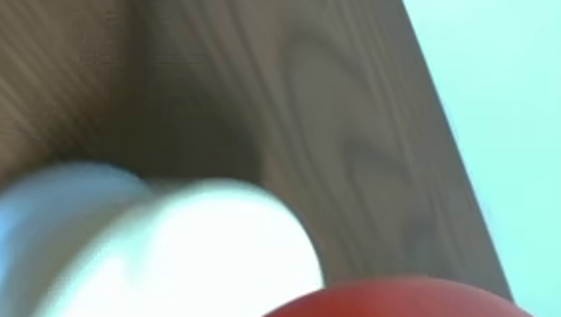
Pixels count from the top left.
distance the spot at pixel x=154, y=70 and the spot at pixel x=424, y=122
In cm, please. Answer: The distance is about 28.5 cm.
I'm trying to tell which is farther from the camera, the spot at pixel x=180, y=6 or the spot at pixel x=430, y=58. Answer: The spot at pixel x=430, y=58 is farther.
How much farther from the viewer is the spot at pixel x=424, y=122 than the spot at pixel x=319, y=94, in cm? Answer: Close to 11.2 cm.
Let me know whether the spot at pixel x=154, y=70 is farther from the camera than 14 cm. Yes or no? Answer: yes
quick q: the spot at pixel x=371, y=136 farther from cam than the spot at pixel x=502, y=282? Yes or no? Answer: no
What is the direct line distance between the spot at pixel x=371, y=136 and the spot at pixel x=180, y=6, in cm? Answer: My estimate is 21.0 cm.
